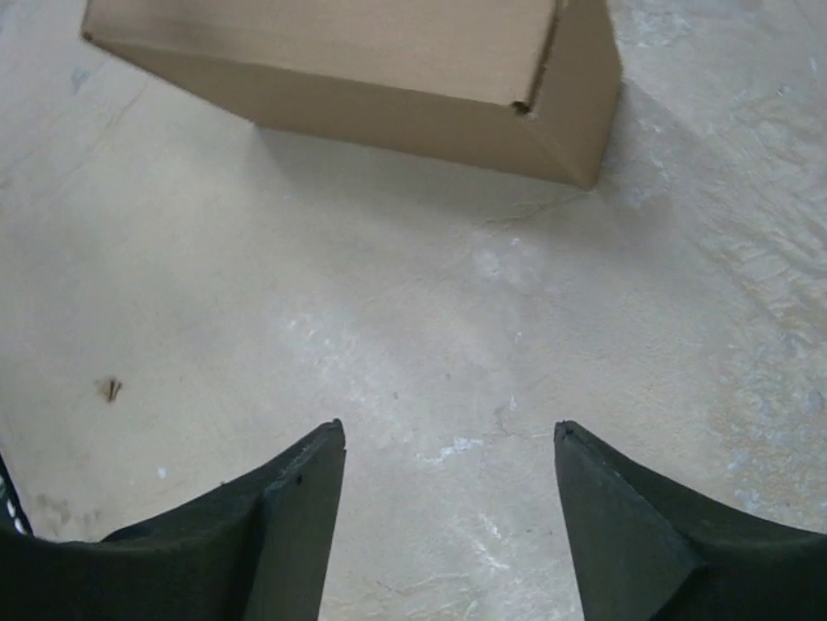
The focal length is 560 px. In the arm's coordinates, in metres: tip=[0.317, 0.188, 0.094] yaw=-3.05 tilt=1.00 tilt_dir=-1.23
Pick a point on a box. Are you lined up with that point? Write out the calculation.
Box: at (352, 52)
Where the gripper would land if it went straight down: (524, 410)
Offset right in the picture ≈ -0.027 m
Offset up in the picture ≈ 0.104 m
Picture right, in the arm's axes = (cos(yaw), sin(yaw)) = (cos(-3.05), sin(-3.05)) = (-0.996, -0.091)
Picture up, in the arm's axes = (-sin(yaw), cos(yaw)) = (0.091, -0.996)
Move = offset right × picture right + offset up × picture up = -0.027 × (-0.996, -0.091) + 0.104 × (0.091, -0.996) = (0.036, -0.101) m
Target = tip + move = (0.317, 0.188) + (0.036, -0.101) = (0.353, 0.087) m
Distance to move = √(0.036² + (-0.101)²) = 0.107 m
Lined up (within 0.02 m)? 0.107 ≥ 0.02, so no
